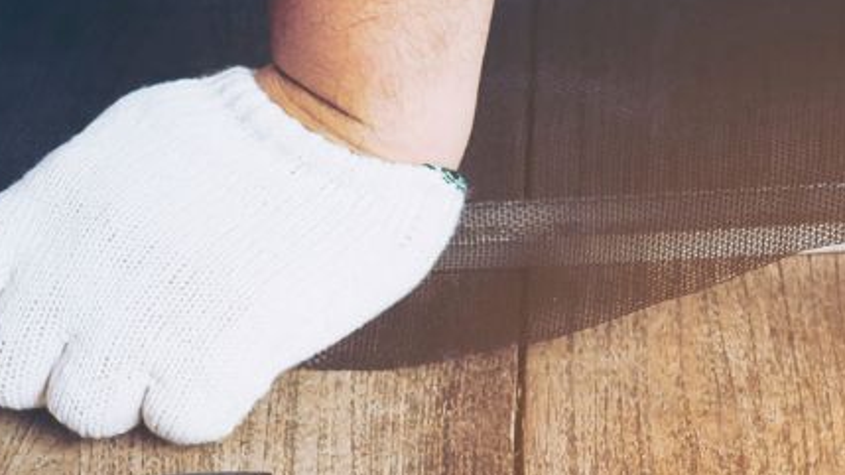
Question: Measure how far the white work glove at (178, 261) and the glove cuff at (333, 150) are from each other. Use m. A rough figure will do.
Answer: 0.07 meters.

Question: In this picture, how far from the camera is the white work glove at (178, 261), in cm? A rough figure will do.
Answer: 89 centimeters.

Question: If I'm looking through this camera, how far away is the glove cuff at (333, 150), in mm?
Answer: 909 millimeters.

